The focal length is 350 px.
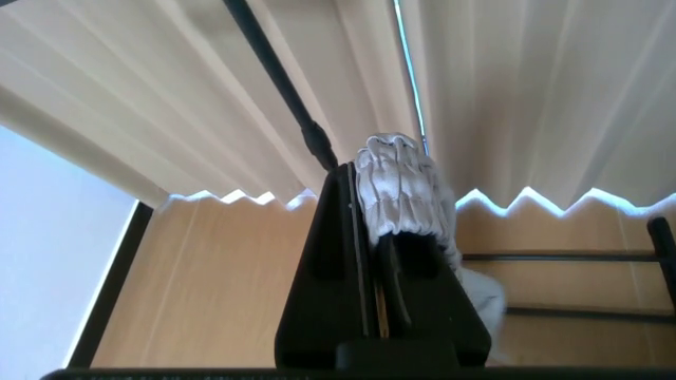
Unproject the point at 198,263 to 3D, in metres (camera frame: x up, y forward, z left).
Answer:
(-0.322, 1.501, 0.580)

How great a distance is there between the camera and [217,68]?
79.9 cm

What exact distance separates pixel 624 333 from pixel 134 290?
179.2 cm

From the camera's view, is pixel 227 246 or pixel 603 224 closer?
pixel 603 224

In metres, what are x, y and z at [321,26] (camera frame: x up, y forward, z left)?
(0.311, 0.659, 0.019)

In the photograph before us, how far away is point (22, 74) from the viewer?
0.90m

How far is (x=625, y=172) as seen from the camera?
2.939 ft

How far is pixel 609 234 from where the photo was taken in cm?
100.4

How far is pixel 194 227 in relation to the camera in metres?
1.60

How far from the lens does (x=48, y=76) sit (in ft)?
2.98

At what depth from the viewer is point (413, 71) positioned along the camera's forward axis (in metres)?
0.67

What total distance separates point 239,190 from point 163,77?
706mm

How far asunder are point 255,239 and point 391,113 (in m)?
0.87

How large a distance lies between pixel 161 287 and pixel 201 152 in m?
0.71

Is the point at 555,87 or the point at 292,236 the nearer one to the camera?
the point at 555,87

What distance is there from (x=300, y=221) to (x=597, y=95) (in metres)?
1.04

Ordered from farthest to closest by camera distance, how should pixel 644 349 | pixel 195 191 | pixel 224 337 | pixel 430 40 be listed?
1. pixel 195 191
2. pixel 224 337
3. pixel 644 349
4. pixel 430 40

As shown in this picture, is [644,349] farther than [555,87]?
Yes

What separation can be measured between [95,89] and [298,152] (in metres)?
0.59

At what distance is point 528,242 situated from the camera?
1076mm

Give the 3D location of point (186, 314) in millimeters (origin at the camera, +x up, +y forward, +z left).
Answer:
(-510, 1405, 592)

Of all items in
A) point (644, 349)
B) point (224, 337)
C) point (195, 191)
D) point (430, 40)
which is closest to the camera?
point (430, 40)

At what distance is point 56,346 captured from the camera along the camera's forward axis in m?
1.41
